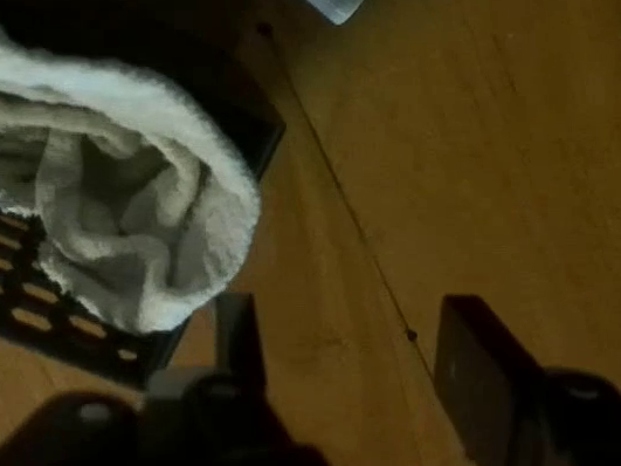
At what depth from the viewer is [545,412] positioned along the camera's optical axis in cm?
13.1

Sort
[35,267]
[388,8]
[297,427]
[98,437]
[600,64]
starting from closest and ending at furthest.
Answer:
1. [98,437]
2. [35,267]
3. [388,8]
4. [600,64]
5. [297,427]

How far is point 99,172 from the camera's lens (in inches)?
9.68

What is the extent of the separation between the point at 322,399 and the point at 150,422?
0.271 m

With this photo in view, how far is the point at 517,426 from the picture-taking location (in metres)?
0.141

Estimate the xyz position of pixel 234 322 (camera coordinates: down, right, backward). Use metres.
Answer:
(0.015, -0.013, -0.148)

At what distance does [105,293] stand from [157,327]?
1.6cm

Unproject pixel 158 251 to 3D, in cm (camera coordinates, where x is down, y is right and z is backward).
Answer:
(0.5, -4.0, -22.4)

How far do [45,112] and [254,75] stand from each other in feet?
0.431

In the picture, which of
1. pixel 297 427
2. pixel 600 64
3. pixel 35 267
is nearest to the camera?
pixel 35 267

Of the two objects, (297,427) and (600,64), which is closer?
(600,64)

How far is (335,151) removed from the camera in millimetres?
348

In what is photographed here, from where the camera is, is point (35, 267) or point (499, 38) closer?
point (35, 267)

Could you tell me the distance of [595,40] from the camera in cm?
35.2

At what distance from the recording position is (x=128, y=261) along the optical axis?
0.229 metres

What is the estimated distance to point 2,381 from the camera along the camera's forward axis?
0.355 meters

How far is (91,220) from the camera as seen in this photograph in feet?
0.781

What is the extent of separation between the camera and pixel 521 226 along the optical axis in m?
0.372

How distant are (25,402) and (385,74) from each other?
0.670 feet

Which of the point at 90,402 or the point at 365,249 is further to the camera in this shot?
the point at 365,249

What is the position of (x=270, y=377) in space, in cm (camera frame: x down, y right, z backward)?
(6.3, -1.8, -37.6)

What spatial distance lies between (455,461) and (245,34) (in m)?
0.216

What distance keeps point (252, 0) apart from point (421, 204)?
0.108m
